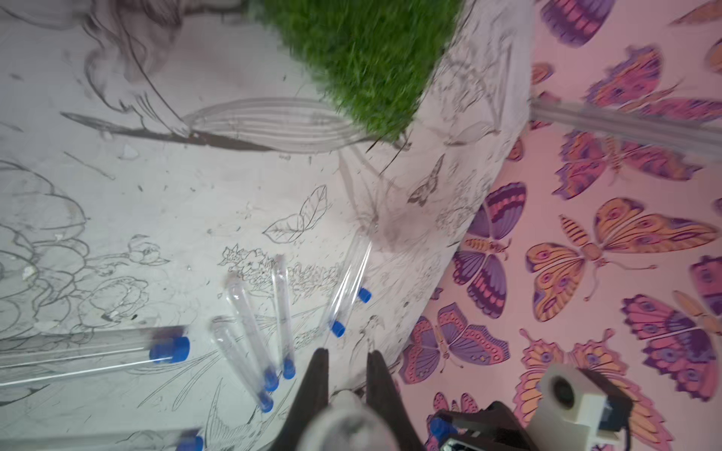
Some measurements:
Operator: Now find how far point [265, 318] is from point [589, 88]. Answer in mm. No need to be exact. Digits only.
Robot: 722
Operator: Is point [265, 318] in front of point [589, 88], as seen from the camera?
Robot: Yes.
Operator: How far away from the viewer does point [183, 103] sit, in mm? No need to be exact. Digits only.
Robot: 129
